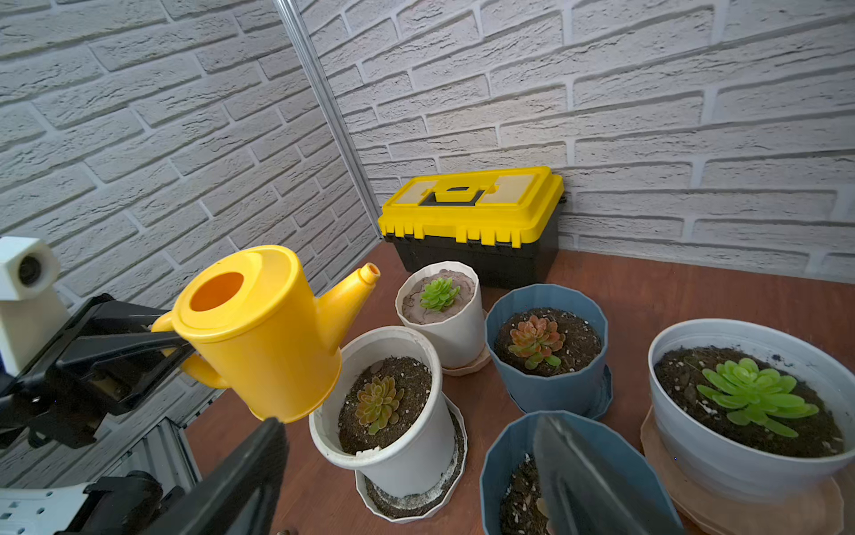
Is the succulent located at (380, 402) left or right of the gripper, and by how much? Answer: 42 mm to the left
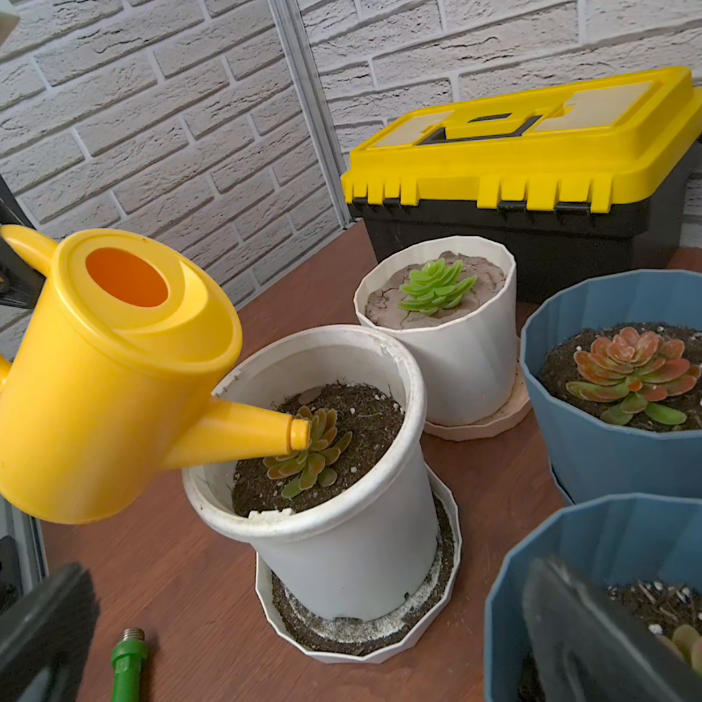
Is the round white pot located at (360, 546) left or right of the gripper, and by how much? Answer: 26 mm to the right
